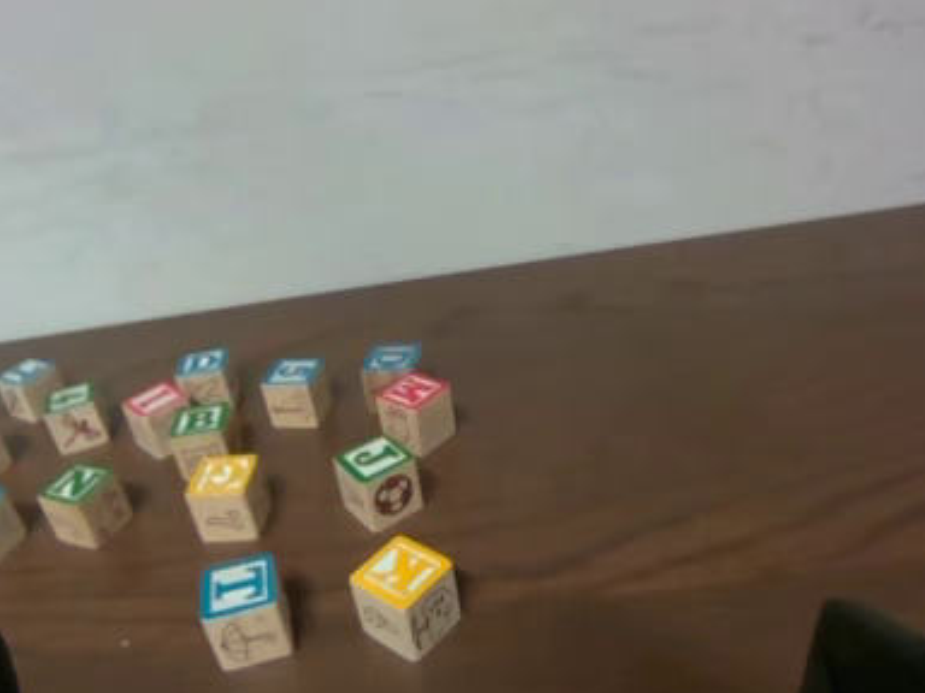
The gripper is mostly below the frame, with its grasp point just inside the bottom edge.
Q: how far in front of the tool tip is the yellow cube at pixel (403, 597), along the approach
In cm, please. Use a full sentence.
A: Counting only the direction the gripper points, the yellow cube at pixel (403, 597) is ahead of the jaw tips by 16.3 centimetres.
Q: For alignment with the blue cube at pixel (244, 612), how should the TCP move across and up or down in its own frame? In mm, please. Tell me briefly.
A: Go 59 millimetres left and 126 millimetres down.
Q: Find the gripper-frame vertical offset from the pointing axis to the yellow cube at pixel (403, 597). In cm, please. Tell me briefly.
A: Move the gripper 11.6 centimetres down.
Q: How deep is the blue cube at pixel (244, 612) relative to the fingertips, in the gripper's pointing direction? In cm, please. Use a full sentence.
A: Moving straight along its axis, the tool tip reaches the level of the blue cube at pixel (244, 612) after 16.6 centimetres.
